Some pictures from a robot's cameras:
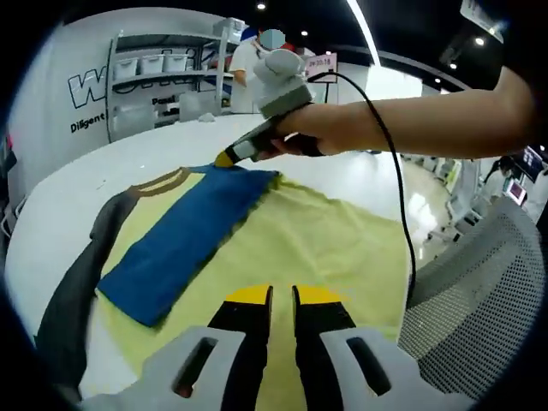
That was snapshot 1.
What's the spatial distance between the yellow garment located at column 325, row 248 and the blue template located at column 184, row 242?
16.6 cm
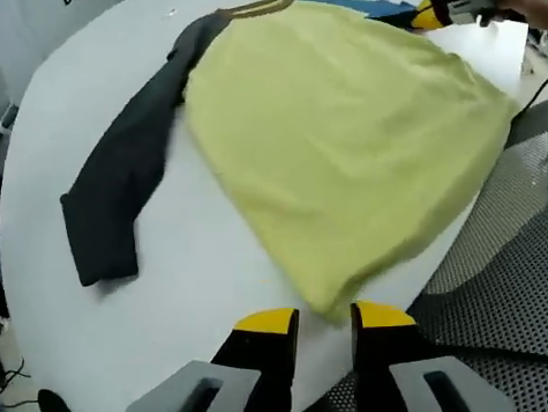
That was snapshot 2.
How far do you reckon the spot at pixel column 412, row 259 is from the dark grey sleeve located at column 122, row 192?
22.4 cm
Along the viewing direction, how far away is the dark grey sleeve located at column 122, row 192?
17.5 cm
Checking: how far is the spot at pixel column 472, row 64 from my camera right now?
23.1 cm
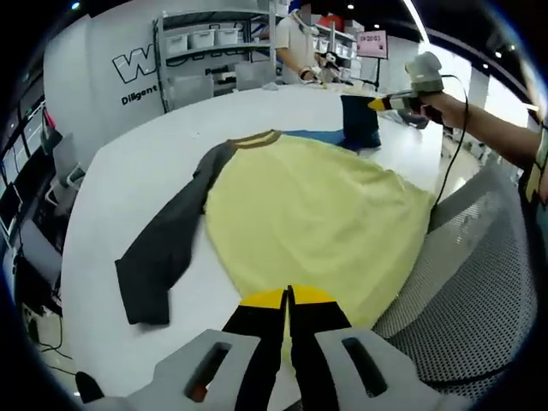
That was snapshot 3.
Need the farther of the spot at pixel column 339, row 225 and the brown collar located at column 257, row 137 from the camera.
The brown collar located at column 257, row 137
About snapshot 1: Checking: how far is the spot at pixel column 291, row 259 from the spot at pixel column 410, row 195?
295.4 cm
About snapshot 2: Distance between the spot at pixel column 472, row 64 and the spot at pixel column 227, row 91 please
35.4 cm
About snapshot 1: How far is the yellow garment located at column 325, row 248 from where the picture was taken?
21.0 cm
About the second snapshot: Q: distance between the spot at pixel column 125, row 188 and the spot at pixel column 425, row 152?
25.0 cm
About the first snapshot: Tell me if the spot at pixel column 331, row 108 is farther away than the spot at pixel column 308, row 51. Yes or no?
No
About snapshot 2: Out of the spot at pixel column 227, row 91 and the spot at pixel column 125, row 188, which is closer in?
The spot at pixel column 125, row 188
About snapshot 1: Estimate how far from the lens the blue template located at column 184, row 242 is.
18.6 cm
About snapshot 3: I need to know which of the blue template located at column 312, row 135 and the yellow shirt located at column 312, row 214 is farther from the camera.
The blue template
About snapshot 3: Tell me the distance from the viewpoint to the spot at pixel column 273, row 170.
32.2 cm
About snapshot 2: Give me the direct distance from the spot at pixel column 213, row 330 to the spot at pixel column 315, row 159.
13.7 cm
